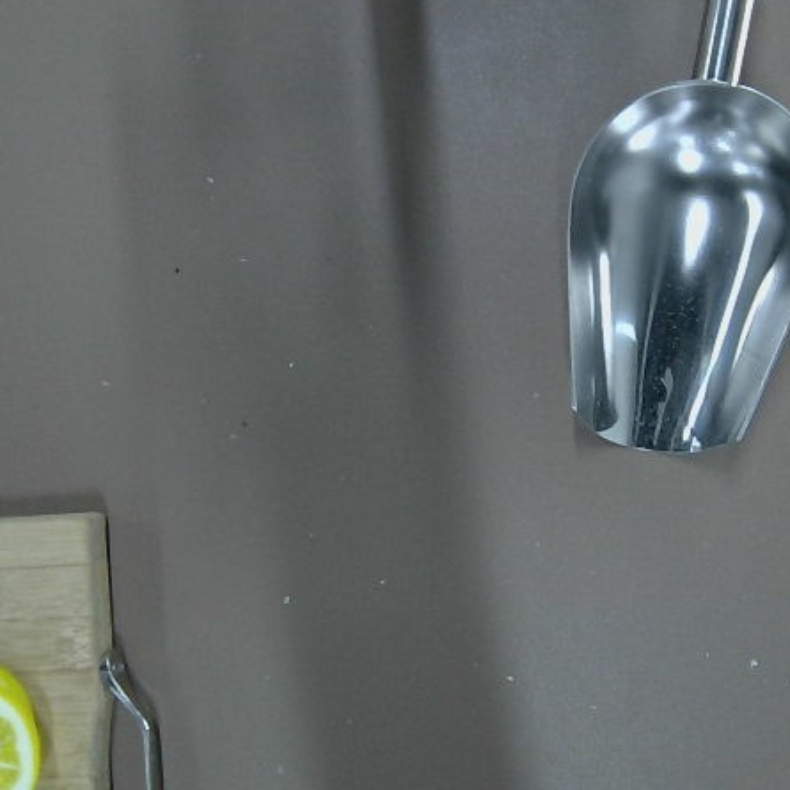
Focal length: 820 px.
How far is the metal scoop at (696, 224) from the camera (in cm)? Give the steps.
Physical size ≈ 17.2 cm
Endpoints: (687, 451), (706, 17)
Apparent size = sqrt((706 - 687)^2 + (451 - 17)^2) = 434 px
Distance = focal length * physical size / apparent size = 820 * 17.2 / 434 = 32.5 cm
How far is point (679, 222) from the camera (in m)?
0.325
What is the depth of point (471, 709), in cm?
35.5
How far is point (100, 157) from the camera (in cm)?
37.6
